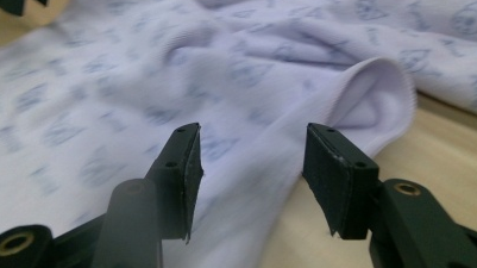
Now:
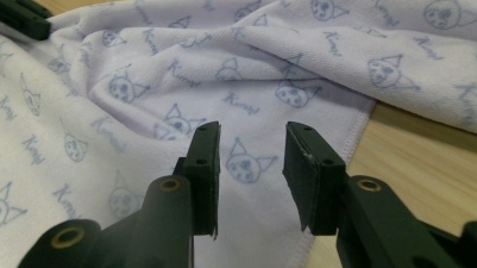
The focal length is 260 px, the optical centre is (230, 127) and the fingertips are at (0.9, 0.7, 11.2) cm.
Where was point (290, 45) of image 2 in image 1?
[337, 34]
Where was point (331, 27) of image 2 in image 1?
[371, 25]
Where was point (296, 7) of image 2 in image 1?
[344, 6]
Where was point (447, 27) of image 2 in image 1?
[471, 33]
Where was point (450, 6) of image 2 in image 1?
[474, 15]
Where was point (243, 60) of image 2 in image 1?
[297, 43]
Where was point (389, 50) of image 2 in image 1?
[419, 45]
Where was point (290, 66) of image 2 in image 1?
[336, 51]
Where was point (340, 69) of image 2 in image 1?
[377, 55]
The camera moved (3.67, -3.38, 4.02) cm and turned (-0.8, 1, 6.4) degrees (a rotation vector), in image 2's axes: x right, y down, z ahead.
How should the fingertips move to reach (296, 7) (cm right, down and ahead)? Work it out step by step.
Same point in image 1: (344, 6)
Lens distortion: small
Without the rotation = (344, 6) rotated by (0.8, -1, -6.4) degrees = (325, -9)
Shift in x = 325 - 296 = 29 px
Pixels from centre = 325 - 230 = 95 px
Depth = (focal length * move right - pixels from centre * move ahead) / shift = (260 * 3.67 - 95 * 4.02) / 29 = (954.2 - 381.9) / 29 = 572.3 / 29 = 19.7 cm
Right of the camera = (x - centre x) * depth / focal length = (296 - 230) * 19.7 / 260 = 5.0 cm
Down from the camera = (y - centre y) * depth / focal length = (7 - 127) * 19.7 / 260 = -9.1 cm
From the fingertips = (right, down, depth) - fingertips = (5.0, -9.1, 19.7) - (0.9, 0.7, 11.2) = (4.1, -9.8, 8.5) cm
Between the fingers? no
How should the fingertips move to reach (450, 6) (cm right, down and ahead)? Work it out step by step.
Same point in image 1: (474, 15)
Lens distortion: small
Without the rotation = (474, 15) rotated by (0.8, -1, -6.4) degrees = (453, -14)
Shift in y = -14 - 6 = -20 px
Pixels from centre = -14 - 127 = -141 px
Depth = (focal length * move down - pixels from centre * move ahead) / shift = (260 * (-3.38) - (-141) * 4.02) / (-20) = (-878.8 - (-566.82)) / (-20) = -311.98 / (-20) = 15.6 cm
Right of the camera = (x - centre x) * depth / focal length = (450 - 230) * 15.6 / 260 = 13.2 cm
Down from the camera = (y - centre y) * depth / focal length = (6 - 127) * 15.6 / 260 = -7.3 cm
From the fingertips = (right, down, depth) - fingertips = (13.2, -7.3, 15.6) - (0.9, 0.7, 11.2) = (12.3, -8.0, 4.4) cm
Between the fingers? no
